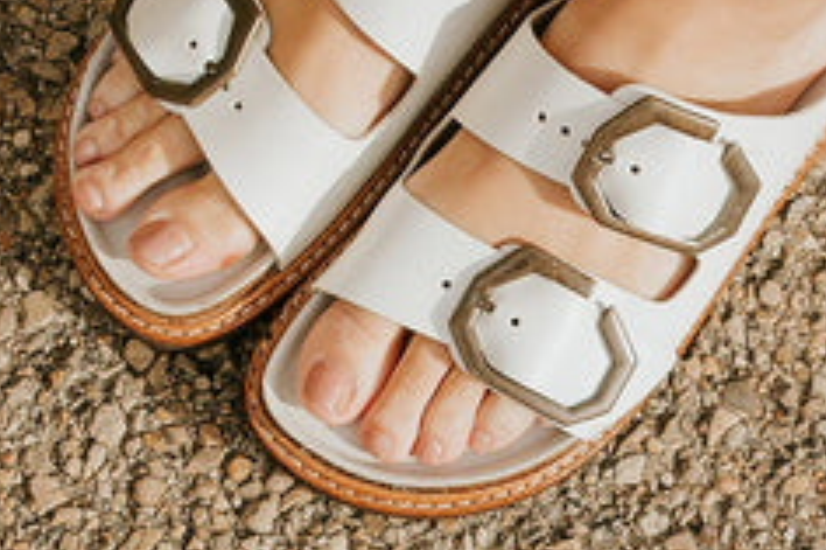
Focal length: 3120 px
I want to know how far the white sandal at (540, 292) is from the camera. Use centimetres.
About 87.2 cm.
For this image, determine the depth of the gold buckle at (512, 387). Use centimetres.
About 87.3 cm.
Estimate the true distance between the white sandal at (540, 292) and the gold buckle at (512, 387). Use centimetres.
About 2.8 cm.
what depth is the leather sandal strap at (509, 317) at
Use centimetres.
About 87.3 cm.
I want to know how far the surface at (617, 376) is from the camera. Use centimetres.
About 87.5 cm.
